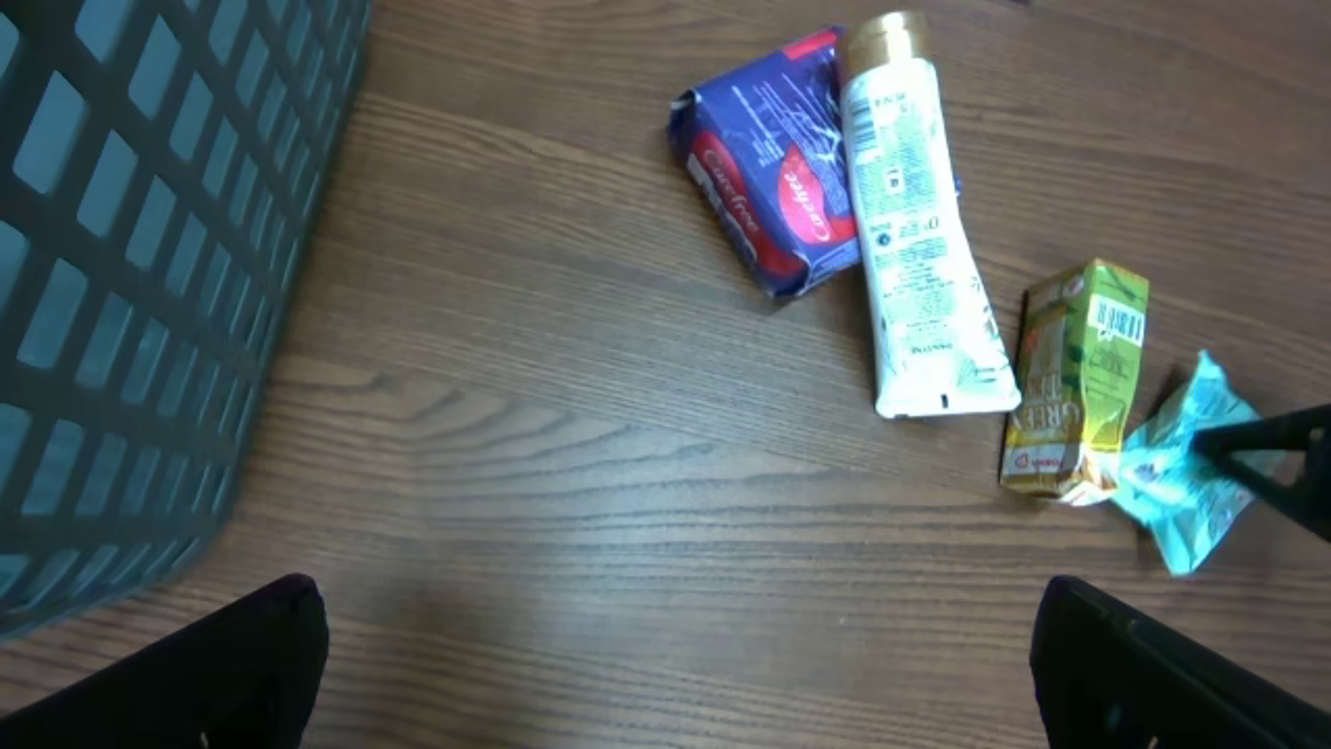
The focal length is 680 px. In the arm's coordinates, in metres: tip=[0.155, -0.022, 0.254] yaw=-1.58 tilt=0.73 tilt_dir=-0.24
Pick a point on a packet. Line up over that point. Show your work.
Packet: at (1084, 329)
Spot straight below the gripper: (562, 567)
Error right in the image ≈ 0.280 m
Error up in the image ≈ 0.130 m
Image right, in the arm's axes = (cos(yaw), sin(yaw)) = (cos(-1.58), sin(-1.58)) = (-0.009, -1.000)
Image up, in the arm's axes = (-sin(yaw), cos(yaw)) = (1.000, -0.009)
Move = error right * image right + error up * image up = 0.280 * (-0.009, -1.000) + 0.130 * (1.000, -0.009) = (0.127, -0.281) m
Target = tip + move = (0.155, -0.022) + (0.127, -0.281) = (0.282, -0.303) m
Length of the move = sqrt(0.127^2 + (-0.281)^2) = 0.308 m
Lined up before moving (within 0.02 m)? 0.308 >= 0.02, so no
